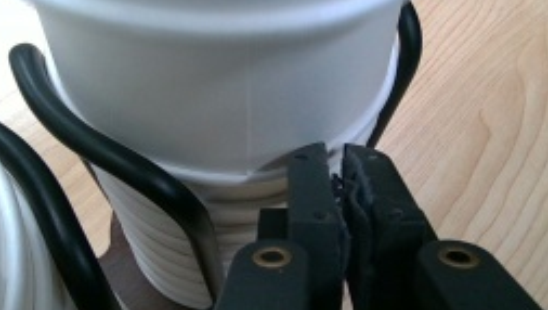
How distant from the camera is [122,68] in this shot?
7.4cm

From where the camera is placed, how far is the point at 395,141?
0.864 feet

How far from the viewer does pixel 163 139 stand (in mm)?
86

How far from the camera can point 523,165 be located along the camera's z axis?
0.262 metres

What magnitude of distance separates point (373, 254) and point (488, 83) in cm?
25.2

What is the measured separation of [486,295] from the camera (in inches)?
2.46

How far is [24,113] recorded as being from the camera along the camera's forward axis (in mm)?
256

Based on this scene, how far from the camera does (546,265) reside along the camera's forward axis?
0.752 ft

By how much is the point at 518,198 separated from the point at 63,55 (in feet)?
0.791

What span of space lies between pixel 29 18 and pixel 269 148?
26.4cm

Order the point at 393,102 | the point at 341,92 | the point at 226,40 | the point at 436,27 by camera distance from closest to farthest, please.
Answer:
the point at 226,40
the point at 341,92
the point at 393,102
the point at 436,27

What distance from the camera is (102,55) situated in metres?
0.074

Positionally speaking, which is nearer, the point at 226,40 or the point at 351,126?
the point at 226,40

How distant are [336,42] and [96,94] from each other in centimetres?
4.2

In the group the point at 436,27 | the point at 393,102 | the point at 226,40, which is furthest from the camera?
the point at 436,27

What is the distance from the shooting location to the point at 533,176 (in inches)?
10.17

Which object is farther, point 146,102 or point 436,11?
point 436,11

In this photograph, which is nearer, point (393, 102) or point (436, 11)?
point (393, 102)

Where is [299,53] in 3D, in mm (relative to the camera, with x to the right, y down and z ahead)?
(4, -16, 74)

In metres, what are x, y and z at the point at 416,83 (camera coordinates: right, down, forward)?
(0.089, -0.044, 0.290)

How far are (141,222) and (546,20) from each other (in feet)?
1.080

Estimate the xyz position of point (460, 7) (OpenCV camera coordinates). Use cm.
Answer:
(13.2, -10.4, 33.3)

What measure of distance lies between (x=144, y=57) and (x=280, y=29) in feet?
0.069
